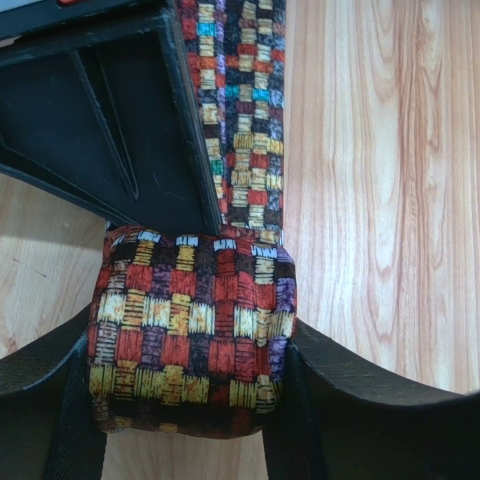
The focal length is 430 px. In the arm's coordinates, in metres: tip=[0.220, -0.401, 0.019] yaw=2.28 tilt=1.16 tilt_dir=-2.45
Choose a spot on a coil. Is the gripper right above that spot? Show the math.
Coil: pixel (193, 330)
Spot straight below the gripper: (187, 299)
Error right in the image ≈ 0.000 m
Error up in the image ≈ -0.015 m
Image right, in the arm's axes = (cos(yaw), sin(yaw)) = (cos(2.28), sin(2.28)) = (-0.651, 0.759)
Image up, in the arm's axes = (-sin(yaw), cos(yaw)) = (-0.759, -0.651)
Move = error right × image right + error up × image up = 0.000 × (-0.651, 0.759) + (-0.015) × (-0.759, -0.651) = (0.011, 0.010) m
Target = tip + move = (0.220, -0.401) + (0.011, 0.010) = (0.231, -0.391) m
Distance to move = √(0.011² + 0.010²) = 0.015 m
Lined up (within 0.02 m)? 0.015 < 0.02, so yes
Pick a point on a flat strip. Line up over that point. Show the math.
Flat strip: pixel (248, 120)
Spot straight below the gripper: (187, 299)
Error right in the image ≈ 0.023 m
Error up in the image ≈ 0.068 m
Image right, in the arm's axes = (cos(yaw), sin(yaw)) = (cos(2.28), sin(2.28)) = (-0.651, 0.759)
Image up, in the arm's axes = (-sin(yaw), cos(yaw)) = (-0.759, -0.651)
Move = error right × image right + error up × image up = 0.023 × (-0.651, 0.759) + 0.068 × (-0.759, -0.651) = (-0.067, -0.027) m
Target = tip + move = (0.220, -0.401) + (-0.067, -0.027) = (0.153, -0.428) m
Distance to move = √((-0.067)² + (-0.027)²) = 0.072 m
Lined up to begin with (within 0.02 m)? 0.072 ≥ 0.02, so no
